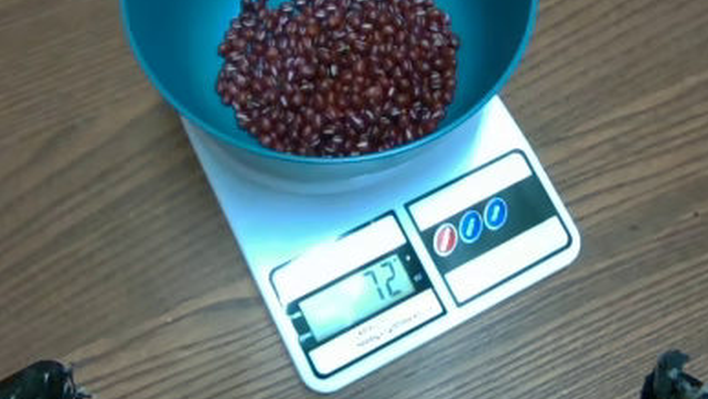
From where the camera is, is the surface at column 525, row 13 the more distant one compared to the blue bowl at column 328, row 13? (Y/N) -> N
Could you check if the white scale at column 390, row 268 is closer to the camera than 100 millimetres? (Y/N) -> N
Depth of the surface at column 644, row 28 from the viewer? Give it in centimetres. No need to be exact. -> ~35 centimetres
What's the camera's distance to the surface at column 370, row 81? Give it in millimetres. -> ~284 millimetres
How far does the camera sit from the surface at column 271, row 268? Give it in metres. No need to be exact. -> ~0.28 metres
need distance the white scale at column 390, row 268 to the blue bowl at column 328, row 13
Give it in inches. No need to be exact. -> ~5 inches
